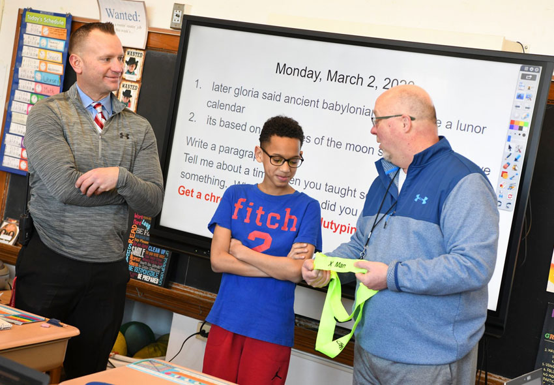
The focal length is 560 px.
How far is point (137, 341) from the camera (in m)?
3.744
